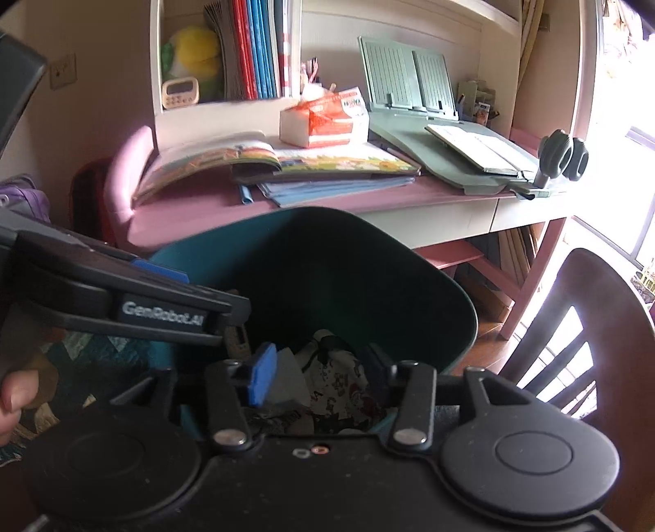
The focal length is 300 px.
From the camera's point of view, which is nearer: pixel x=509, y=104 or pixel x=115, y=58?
pixel x=115, y=58
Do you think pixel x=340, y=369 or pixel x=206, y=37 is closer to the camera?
pixel x=340, y=369
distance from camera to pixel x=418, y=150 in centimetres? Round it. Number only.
47
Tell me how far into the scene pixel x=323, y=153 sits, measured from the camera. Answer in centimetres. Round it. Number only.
42
